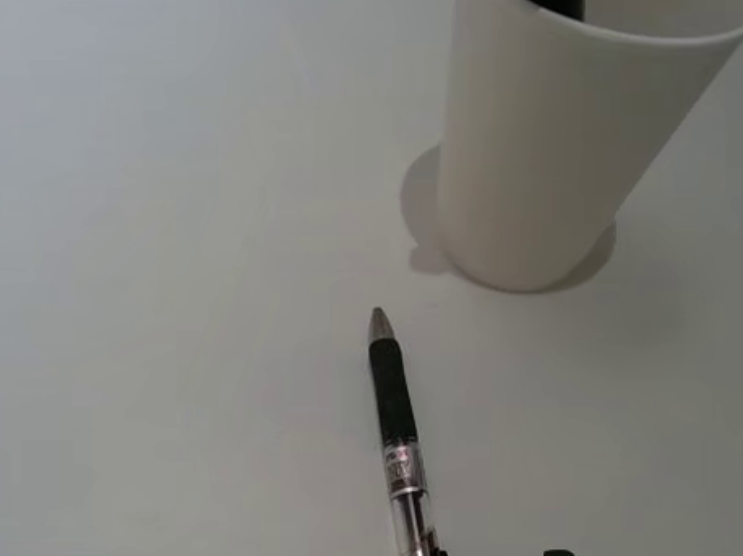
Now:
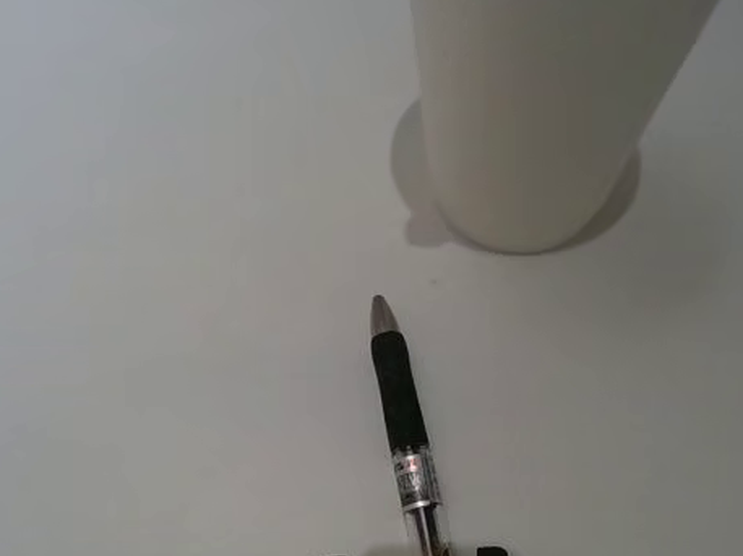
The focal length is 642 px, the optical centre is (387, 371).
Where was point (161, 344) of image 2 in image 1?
[173, 330]
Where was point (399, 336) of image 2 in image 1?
[396, 345]
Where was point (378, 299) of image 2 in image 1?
[378, 310]
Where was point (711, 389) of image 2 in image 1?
[671, 427]
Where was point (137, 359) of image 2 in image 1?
[148, 340]
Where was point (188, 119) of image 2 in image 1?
[217, 135]
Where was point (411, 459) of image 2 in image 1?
[402, 450]
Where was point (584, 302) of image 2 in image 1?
[565, 339]
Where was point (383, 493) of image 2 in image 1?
[372, 488]
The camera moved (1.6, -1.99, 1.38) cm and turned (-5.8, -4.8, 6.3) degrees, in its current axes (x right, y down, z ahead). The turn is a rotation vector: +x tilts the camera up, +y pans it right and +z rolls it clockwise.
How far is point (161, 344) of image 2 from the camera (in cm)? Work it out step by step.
Match in image 1: (173, 330)
Lens distortion: small
Corrected for the turn = (173, 330) rotated by (5.8, 4.8, -6.3) degrees = (223, 287)
Disparity in x = 223 - 161 = 62 px
Pixels from centre = 223 - 387 = -164 px
Depth = (focal length · move right - pixels from centre · move ahead) / disparity = (642 · 1.6 - (-164) · 1.38) / 62 = (1027.2 - (-226.32)) / 62 = 1253.52 / 62 = 20.2 cm
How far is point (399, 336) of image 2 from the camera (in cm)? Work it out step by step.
Match in image 1: (396, 345)
Lens distortion: small
Corrected for the turn = (396, 345) rotated by (5.8, 4.8, -6.3) degrees = (444, 275)
Disparity in y = 275 - 336 = -61 px
Pixels from centre = 275 - 371 = -96 px
Depth = (focal length · move down - pixels from centre · move ahead) / disparity = (642 · (-1.99) - (-96) · 1.38) / (-61) = (-1277.58 - (-132.48)) / (-61) = -1145.1 / (-61) = 18.8 cm
